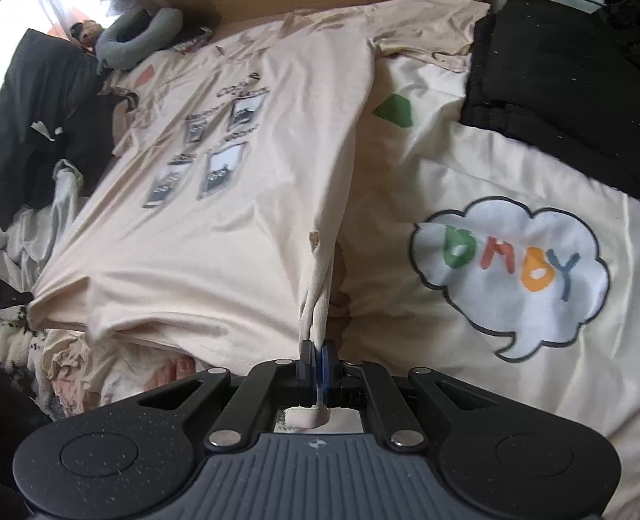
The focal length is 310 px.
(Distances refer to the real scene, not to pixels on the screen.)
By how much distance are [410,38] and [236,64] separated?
1.074 ft

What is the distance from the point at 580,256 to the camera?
0.187 meters

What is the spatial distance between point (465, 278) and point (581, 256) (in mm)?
108

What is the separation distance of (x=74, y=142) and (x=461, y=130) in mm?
795

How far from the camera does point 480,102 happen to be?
26.0 cm

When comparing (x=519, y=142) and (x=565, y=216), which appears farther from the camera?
(x=519, y=142)

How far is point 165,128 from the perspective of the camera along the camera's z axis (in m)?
0.504

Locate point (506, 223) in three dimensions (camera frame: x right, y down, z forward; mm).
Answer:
(152, -31, 222)

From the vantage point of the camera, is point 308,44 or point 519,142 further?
point 308,44

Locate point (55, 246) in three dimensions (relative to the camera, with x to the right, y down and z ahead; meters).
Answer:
(-0.562, -0.036, 0.486)

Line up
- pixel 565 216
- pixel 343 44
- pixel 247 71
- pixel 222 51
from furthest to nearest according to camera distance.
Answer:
pixel 222 51 → pixel 247 71 → pixel 343 44 → pixel 565 216

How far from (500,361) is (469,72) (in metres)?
0.306

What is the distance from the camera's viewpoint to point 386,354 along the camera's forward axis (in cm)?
23.8

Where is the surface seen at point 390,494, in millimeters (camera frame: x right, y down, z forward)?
(12, 38, 39)

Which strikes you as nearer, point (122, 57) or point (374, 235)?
point (374, 235)

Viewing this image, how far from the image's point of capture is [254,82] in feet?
1.445

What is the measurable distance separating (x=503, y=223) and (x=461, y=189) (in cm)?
4.7

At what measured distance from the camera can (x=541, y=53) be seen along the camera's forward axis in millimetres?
219

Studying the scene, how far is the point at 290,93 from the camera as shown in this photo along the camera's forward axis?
15.26 inches

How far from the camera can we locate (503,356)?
0.199 m

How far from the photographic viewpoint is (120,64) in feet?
2.060

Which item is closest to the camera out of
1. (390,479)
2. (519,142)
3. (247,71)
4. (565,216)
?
(390,479)

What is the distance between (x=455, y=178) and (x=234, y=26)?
0.818 metres
